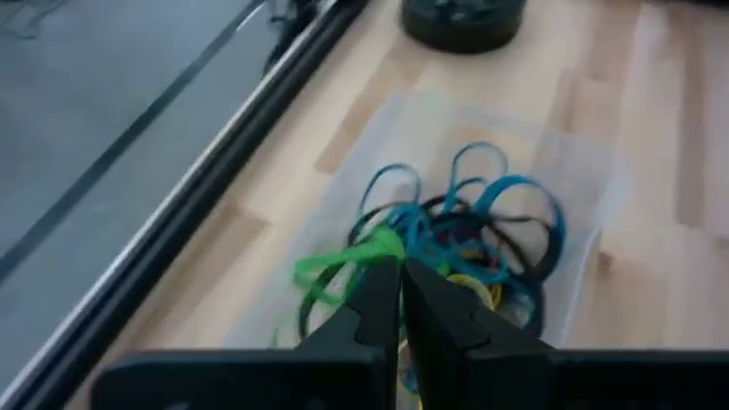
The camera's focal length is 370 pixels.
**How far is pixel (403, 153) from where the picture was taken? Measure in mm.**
304 millimetres.

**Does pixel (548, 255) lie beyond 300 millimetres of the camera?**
No.

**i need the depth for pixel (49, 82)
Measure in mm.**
1702 millimetres.

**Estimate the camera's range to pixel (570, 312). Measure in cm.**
23.3 centimetres.

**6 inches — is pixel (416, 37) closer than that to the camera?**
No.

